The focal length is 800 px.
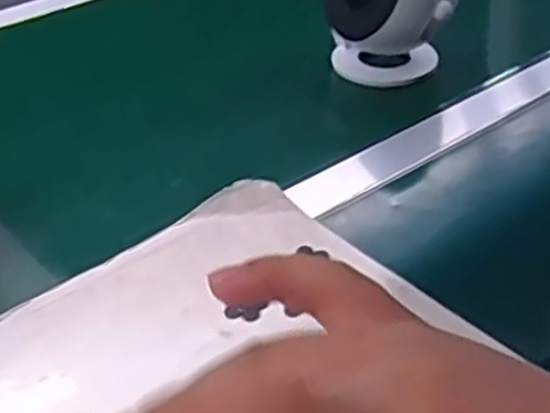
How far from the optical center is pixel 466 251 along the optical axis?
50.9 centimetres

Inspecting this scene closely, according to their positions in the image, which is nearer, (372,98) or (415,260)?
(415,260)

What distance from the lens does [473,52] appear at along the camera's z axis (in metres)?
1.591

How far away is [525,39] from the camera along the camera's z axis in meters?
1.545

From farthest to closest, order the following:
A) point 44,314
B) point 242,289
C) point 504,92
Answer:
1. point 504,92
2. point 44,314
3. point 242,289

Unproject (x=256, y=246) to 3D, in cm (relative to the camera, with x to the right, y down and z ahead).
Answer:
(-1.2, 2.6, 51.5)

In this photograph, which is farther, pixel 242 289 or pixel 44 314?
pixel 44 314

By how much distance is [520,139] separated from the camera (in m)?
0.606

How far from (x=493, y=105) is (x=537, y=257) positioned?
26.4 centimetres

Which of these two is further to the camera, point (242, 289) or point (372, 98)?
point (372, 98)

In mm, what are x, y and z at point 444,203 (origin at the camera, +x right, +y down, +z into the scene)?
(117, -2, 551)

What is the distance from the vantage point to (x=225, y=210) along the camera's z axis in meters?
0.534

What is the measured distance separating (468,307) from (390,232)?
8.0cm

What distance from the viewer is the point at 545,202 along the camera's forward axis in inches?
21.50

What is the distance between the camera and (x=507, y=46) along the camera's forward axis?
5.086ft

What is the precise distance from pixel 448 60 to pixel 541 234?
3.784ft

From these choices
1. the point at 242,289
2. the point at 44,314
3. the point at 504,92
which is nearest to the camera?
the point at 242,289

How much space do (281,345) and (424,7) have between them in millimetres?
503

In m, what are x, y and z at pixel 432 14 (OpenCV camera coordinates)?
(0.128, -0.155, 0.646)

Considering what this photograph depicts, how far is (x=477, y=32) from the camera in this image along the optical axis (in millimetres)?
1557

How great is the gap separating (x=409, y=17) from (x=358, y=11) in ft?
0.144

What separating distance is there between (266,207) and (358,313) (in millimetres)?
334

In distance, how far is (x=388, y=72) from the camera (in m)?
0.723
